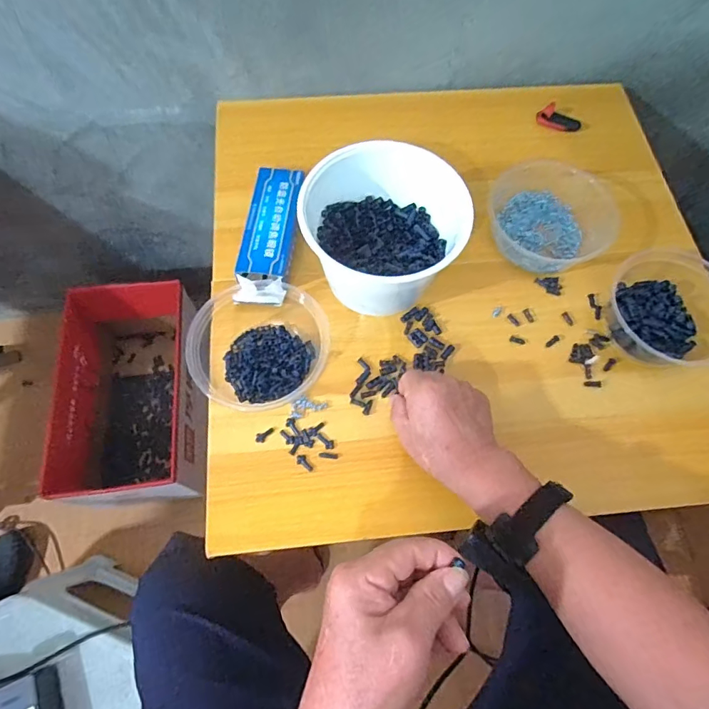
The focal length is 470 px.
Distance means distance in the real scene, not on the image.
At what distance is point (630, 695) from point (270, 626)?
32.6cm

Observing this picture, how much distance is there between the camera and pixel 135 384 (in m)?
1.001

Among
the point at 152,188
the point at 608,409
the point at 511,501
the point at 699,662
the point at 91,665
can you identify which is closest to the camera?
the point at 699,662

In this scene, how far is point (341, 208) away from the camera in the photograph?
0.517m

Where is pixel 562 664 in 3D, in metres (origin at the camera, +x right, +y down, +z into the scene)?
(0.183, 0.272, 0.410)

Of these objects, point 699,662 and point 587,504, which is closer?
point 699,662

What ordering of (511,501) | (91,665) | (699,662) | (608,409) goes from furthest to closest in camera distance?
(91,665) > (608,409) > (511,501) > (699,662)

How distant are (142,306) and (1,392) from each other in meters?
0.400

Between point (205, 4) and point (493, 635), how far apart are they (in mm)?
783

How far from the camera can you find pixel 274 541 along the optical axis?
442 mm

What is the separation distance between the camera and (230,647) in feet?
1.388

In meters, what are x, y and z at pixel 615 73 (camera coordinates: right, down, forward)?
(0.388, -0.419, 0.695)

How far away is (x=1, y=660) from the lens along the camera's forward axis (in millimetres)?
604

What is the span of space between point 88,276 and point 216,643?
2.701 feet

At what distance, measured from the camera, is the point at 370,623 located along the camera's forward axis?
25.5cm

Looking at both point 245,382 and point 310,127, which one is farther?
point 310,127

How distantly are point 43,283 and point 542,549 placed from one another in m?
1.075

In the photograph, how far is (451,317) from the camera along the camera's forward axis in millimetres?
528

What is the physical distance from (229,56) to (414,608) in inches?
25.89

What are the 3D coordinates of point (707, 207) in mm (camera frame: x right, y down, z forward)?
(649, -269, 857)

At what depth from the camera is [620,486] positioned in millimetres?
482

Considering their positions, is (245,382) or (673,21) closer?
(245,382)

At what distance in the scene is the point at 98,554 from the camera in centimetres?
87.9
